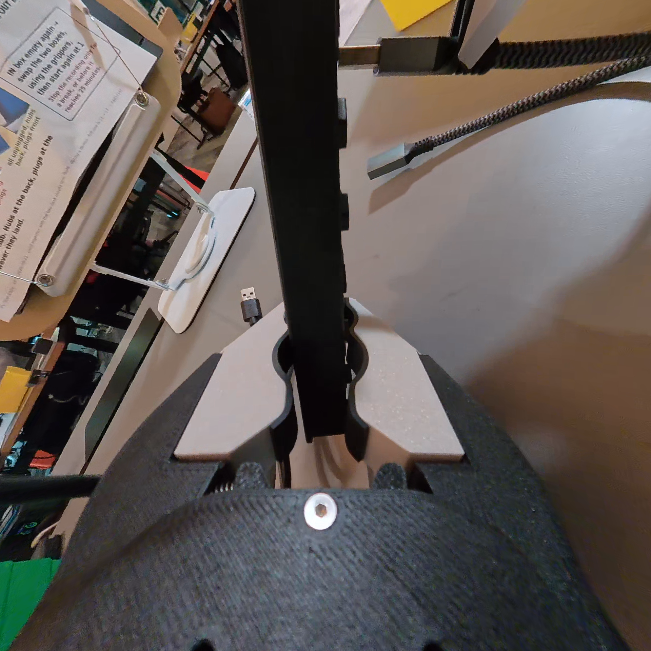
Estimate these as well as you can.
So how far is pixel (x=521, y=292) from pixel (x=352, y=221)?
[A] 5 in
[B] 10 in
A

What's the camera's distance to pixel (x=574, y=259)?
[A] 5 in
[B] 3 in
A

So which is further, pixel (x=368, y=388) or pixel (x=63, y=212)?
[A] pixel (x=368, y=388)
[B] pixel (x=63, y=212)
B

Is pixel (x=521, y=292) out past 8 in from the camera?
[A] Yes
[B] No
B

